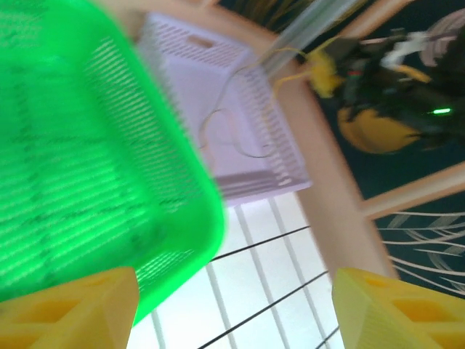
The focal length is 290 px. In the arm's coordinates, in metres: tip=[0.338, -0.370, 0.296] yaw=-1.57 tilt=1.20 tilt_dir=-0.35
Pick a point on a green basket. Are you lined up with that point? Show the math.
Green basket: at (87, 146)
Spot straight below the gripper: (40, 340)
Gap right in the picture ≈ -0.021 m (measured in the arm's xy plane; from this camera angle, the point appears right of the landing spot)
Gap up in the picture ≈ 0.221 m
Picture right, in the arm's axes = (cos(yaw), sin(yaw)) = (cos(-1.57), sin(-1.57)) = (0.001, -1.000)
Picture up, in the arm's axes = (-sin(yaw), cos(yaw)) = (1.000, 0.001)
Move = gap right × picture right + gap up × picture up = -0.021 × (0.001, -1.000) + 0.221 × (1.000, 0.001) = (0.221, 0.021) m
Target = tip + move = (0.338, -0.370) + (0.221, 0.021) = (0.559, -0.349) m
Distance to move = √(0.221² + 0.021²) = 0.222 m
Lined up (within 0.02 m)? 0.222 ≥ 0.02, so no
